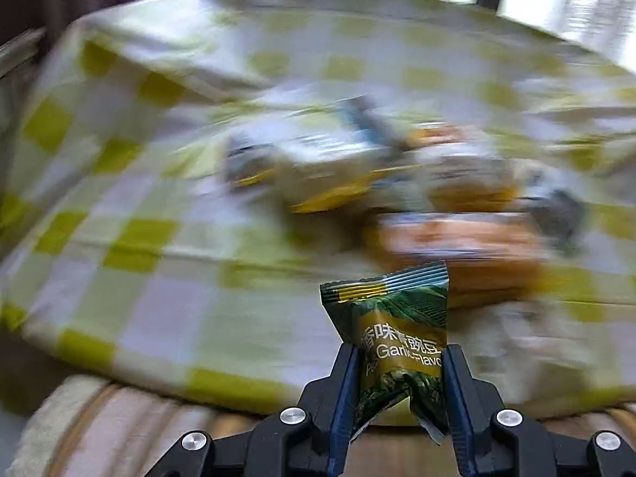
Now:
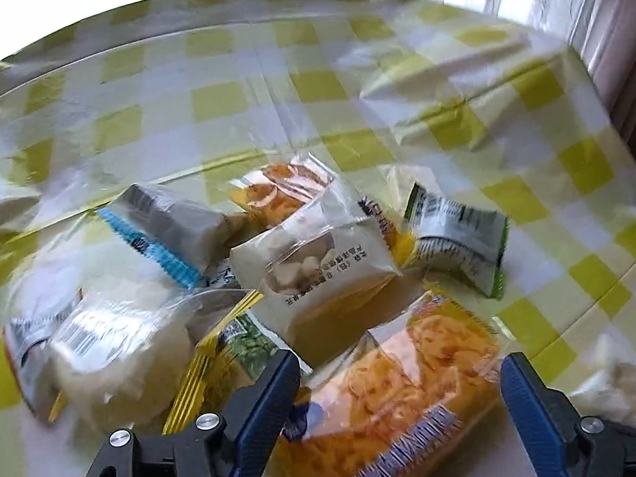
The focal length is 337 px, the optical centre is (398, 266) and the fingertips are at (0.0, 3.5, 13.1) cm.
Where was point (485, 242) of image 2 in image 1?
[571, 216]
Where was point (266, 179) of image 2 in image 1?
[444, 127]
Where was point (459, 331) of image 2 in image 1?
[522, 236]
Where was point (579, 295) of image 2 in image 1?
[632, 293]
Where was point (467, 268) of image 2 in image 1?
[551, 226]
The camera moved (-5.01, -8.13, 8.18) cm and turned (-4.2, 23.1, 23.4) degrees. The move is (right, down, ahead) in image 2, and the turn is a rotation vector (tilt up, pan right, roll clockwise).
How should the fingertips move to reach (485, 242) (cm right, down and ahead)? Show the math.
Same point in image 1: (571, 216)
Lens distortion: too large to triangulate
Estimated depth: about 21.0 cm
Right of the camera = (x - centre x) * depth / focal length = (485 - 398) * 21.0 / 337 = 5.4 cm
Down from the camera = (y - centre y) * depth / focal length = (242 - 266) * 21.0 / 337 = -1.5 cm
Offset = (right, down, depth) - fingertips = (5.4, -1.5, 21.0) - (0.0, 3.5, 13.1) = (5.4, -5.0, 7.9) cm
Between the fingers? no
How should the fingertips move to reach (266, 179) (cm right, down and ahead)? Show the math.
Same point in image 1: (444, 127)
Lens distortion: too large to triangulate
Estimated depth: about 18.9 cm
Right of the camera: about -8.0 cm
Down from the camera: about -5.3 cm
Offset = (right, down, depth) - fingertips = (-8.0, -5.3, 18.9) - (0.0, 3.5, 13.1) = (-8.0, -8.8, 5.8) cm
Between the fingers? no
